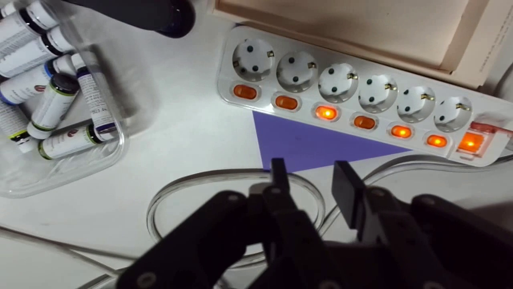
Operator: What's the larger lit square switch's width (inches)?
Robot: 0.9 inches
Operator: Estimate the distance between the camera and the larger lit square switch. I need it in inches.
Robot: 12.4 inches
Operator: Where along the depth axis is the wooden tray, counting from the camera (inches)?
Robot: 11.7 inches
